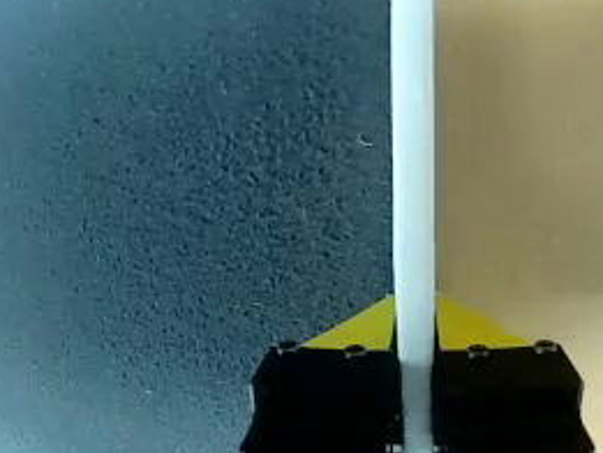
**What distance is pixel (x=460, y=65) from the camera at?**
Maybe 3.8 in.

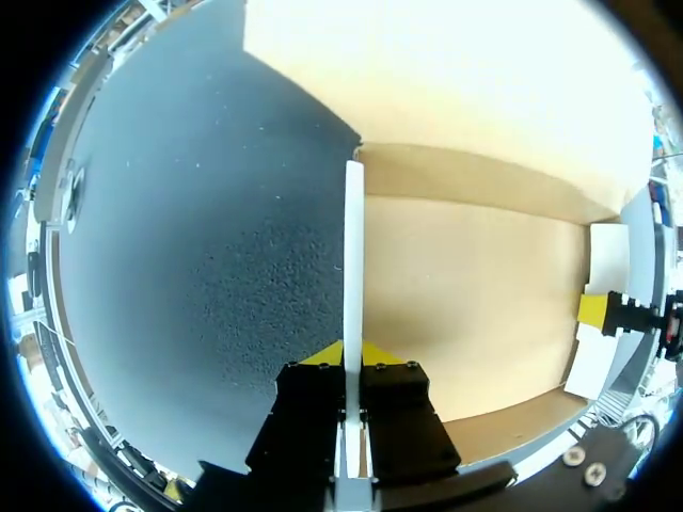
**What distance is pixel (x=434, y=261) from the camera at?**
Maybe 4.2 in.

